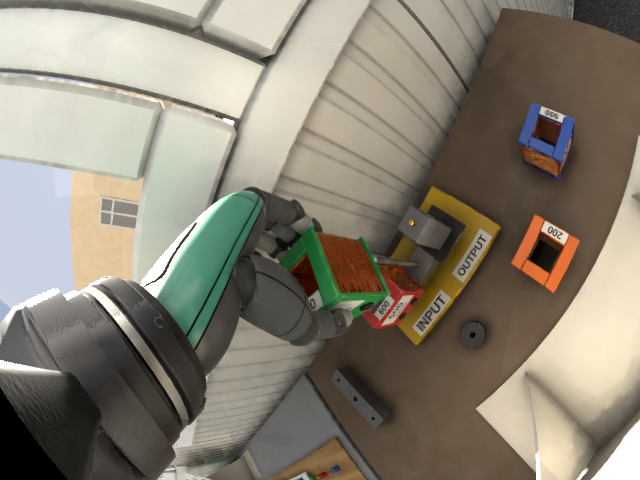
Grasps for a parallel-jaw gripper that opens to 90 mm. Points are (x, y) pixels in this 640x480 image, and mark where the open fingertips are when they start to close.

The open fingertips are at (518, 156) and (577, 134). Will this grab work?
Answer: Yes

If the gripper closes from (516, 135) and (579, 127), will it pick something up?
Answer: Yes

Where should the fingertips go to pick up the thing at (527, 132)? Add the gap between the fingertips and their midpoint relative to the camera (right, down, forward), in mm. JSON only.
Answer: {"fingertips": [[517, 154], [575, 130]], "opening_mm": 90, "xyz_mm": [268, -116, 193]}

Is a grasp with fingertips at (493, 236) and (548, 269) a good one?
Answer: No

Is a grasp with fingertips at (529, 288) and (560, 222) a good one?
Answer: Yes

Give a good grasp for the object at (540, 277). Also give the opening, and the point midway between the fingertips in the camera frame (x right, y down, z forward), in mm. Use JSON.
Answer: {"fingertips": [[516, 238], [572, 272]], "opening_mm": 80, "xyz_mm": [244, 16, 195]}

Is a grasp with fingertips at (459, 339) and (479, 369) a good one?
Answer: No

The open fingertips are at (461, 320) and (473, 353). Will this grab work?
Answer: Yes

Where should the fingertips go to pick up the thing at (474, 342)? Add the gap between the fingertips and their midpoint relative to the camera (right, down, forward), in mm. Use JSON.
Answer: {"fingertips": [[463, 316], [485, 349]], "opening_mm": 55, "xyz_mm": [200, 121, 265]}

